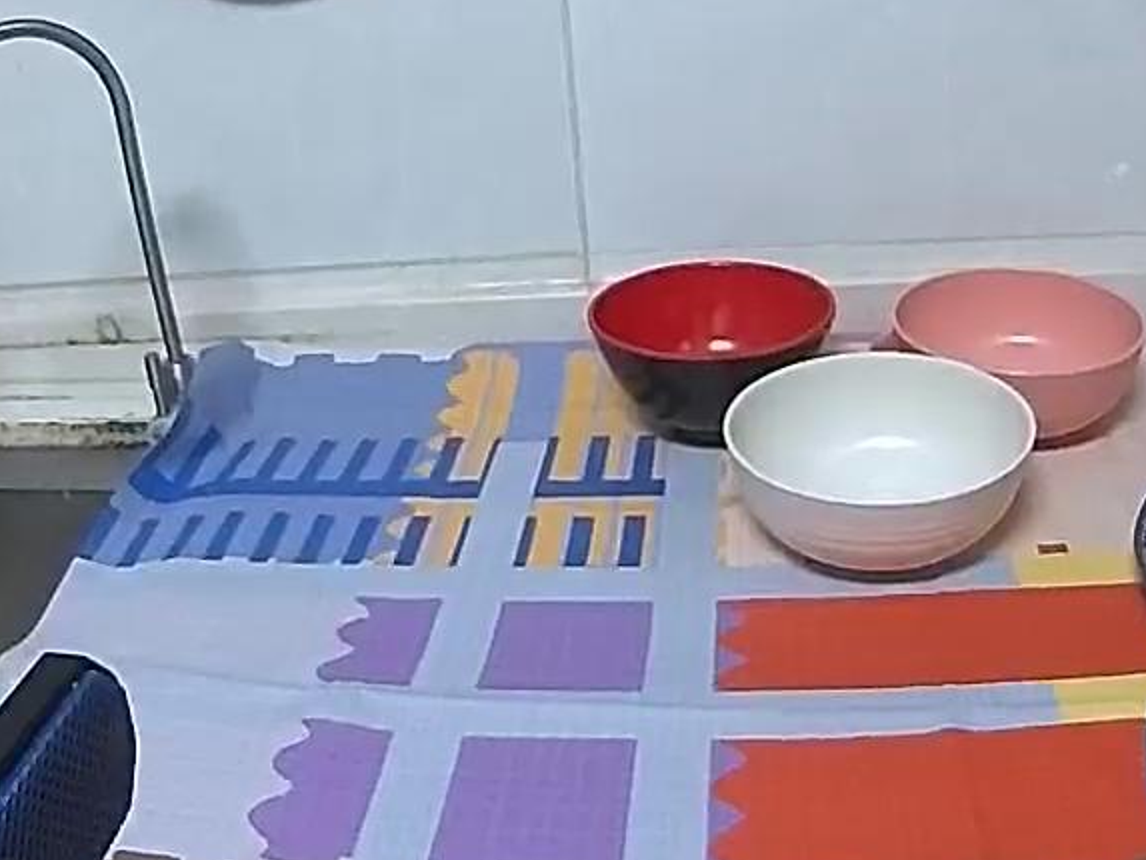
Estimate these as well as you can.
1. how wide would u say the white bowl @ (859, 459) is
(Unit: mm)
Approximately 125 mm.
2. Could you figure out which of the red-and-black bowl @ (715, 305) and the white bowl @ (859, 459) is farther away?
The farther one is the red-and-black bowl.
